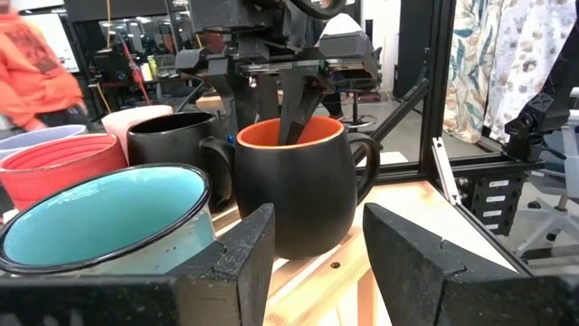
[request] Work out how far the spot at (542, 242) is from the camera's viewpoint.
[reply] 170 cm
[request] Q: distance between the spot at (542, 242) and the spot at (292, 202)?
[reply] 214 cm
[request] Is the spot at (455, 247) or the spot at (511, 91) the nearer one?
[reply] The spot at (455, 247)
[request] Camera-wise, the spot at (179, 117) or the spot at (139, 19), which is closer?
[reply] The spot at (179, 117)
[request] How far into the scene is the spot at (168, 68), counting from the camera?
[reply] 340 cm
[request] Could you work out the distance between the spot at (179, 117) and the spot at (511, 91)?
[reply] 328 cm
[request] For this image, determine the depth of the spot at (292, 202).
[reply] 21 cm
